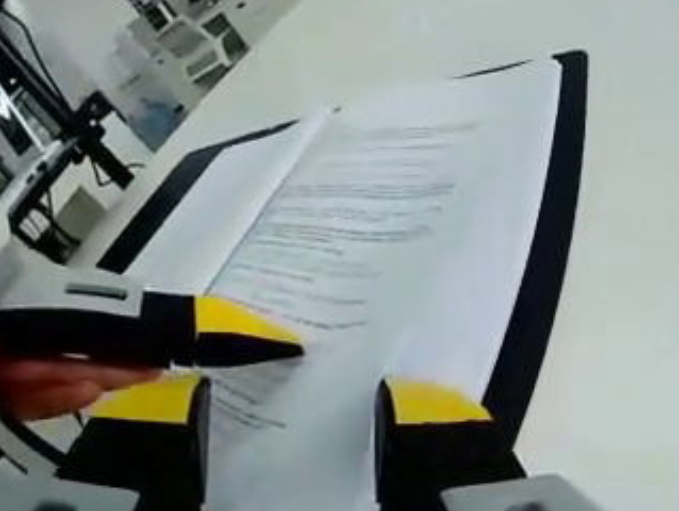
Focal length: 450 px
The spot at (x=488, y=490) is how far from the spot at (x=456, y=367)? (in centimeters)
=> about 8.5 cm
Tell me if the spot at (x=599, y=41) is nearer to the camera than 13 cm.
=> no
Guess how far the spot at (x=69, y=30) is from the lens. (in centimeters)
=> about 338.0 cm
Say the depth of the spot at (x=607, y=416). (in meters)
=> about 0.114 m
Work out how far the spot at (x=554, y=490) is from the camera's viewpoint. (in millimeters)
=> about 61 mm
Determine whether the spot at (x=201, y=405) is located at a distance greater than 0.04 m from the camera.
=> yes
